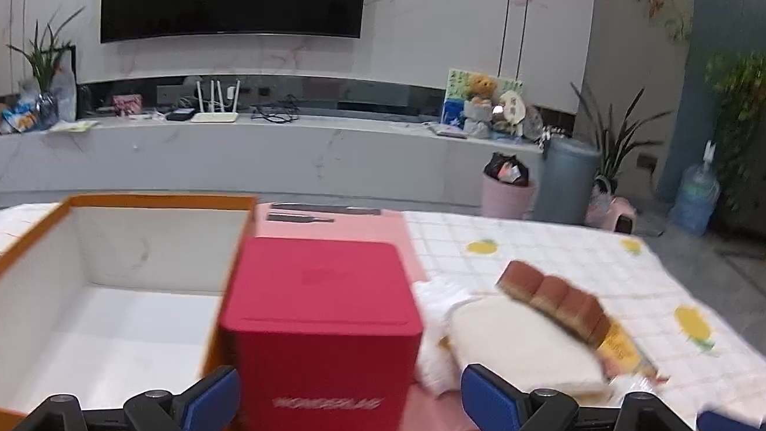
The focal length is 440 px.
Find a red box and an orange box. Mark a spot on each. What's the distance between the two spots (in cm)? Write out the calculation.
Red box: pixel (324, 345), depth ≈ 24.3 cm
Orange box: pixel (56, 299), depth ≈ 37.3 cm
Difference in the image plane ≈ 28.9 cm
Depth difference = 37.3 - 24.3 = 13.0 cm
Straight-line distance = √(difference in the image plane² + depth difference²) = √(28.9² + 13.0²) = 31.7 cm
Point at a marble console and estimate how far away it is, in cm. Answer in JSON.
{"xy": [243, 152], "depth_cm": 175.2}
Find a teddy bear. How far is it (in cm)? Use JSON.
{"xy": [482, 91], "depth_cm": 182.3}
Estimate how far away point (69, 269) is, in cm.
40.0
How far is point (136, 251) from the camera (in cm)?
43.2
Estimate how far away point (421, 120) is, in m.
1.98
